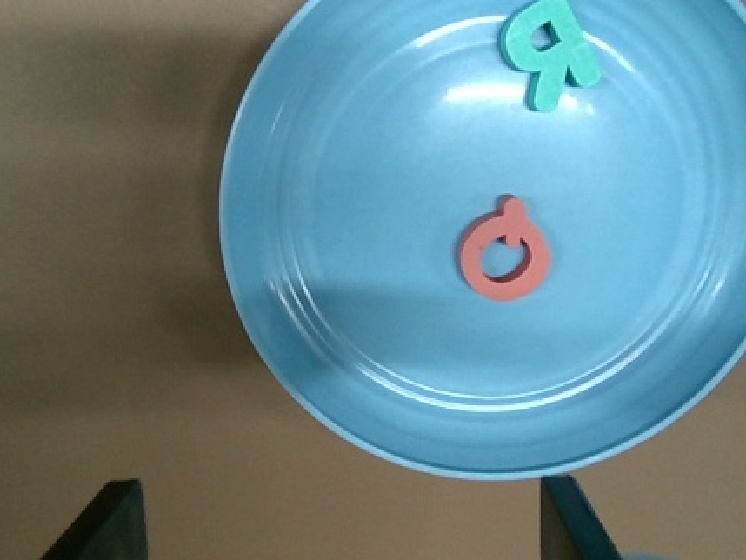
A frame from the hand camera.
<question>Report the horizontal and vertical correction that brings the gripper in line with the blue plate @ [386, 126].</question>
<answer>For the TCP to aim directly at the blue plate, the required in-plane correction is 0.011m to the right and 0.091m up.</answer>
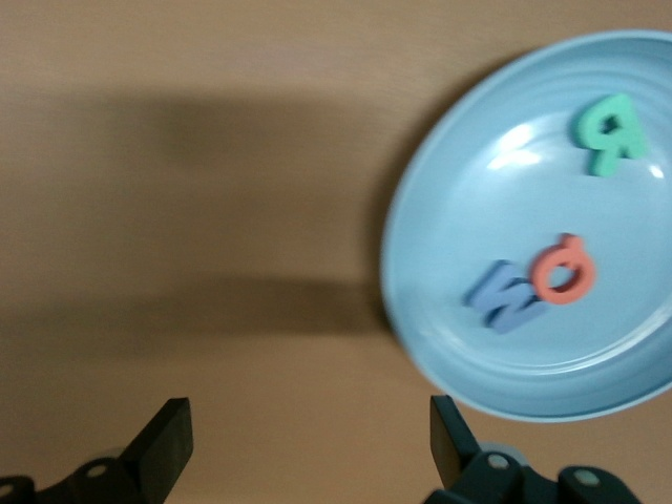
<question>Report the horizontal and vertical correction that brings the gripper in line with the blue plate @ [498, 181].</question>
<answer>For the TCP to aim directly at the blue plate, the required in-plane correction is 0.092m to the right and 0.091m up.</answer>
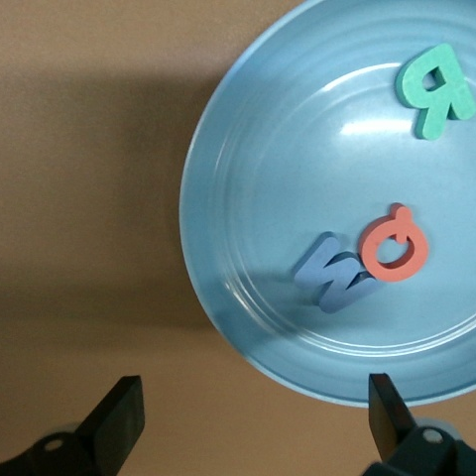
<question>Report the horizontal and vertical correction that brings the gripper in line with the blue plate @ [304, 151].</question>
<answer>For the TCP to aim directly at the blue plate, the required in-plane correction is 0.021m to the right and 0.098m up.</answer>
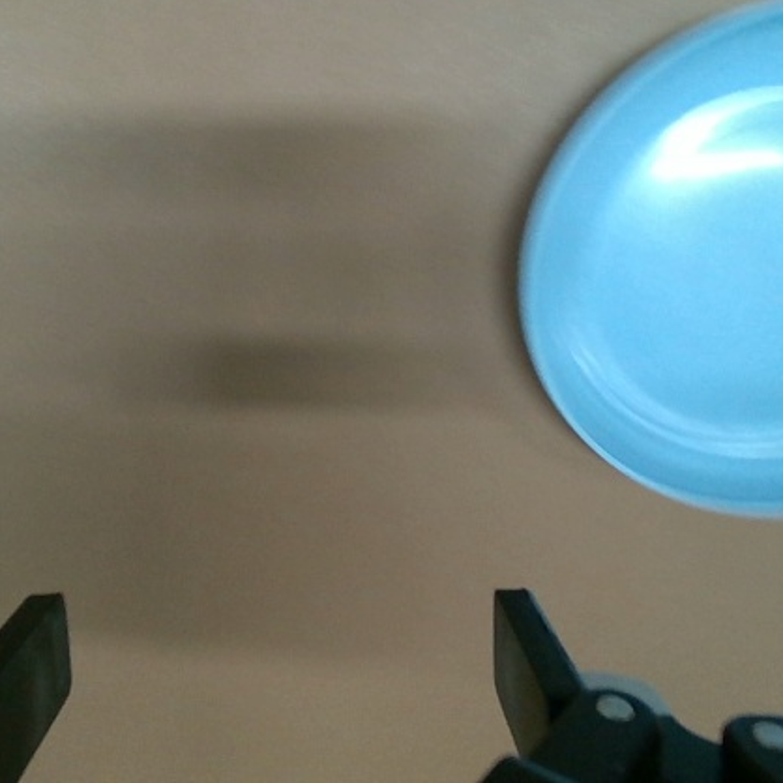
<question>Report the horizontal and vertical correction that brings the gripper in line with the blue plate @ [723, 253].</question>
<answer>For the TCP to aim directly at the blue plate, the required in-plane correction is 0.169m to the right and 0.078m up.</answer>
